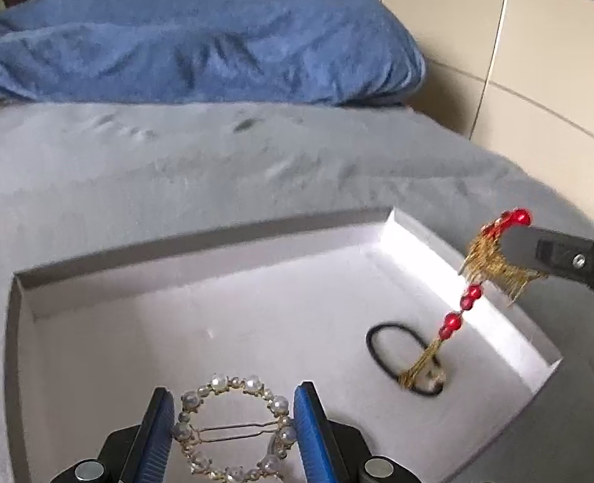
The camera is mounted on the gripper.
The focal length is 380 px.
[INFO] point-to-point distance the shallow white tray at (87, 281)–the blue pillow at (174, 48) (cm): 77
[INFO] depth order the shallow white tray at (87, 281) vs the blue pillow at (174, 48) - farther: blue pillow
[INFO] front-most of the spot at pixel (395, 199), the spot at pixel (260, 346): spot at pixel (260, 346)
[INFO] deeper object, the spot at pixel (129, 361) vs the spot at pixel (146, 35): spot at pixel (146, 35)
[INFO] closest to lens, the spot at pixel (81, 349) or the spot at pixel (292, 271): spot at pixel (81, 349)
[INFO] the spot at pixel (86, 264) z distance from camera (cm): 20
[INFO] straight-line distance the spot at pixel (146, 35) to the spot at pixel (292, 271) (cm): 78
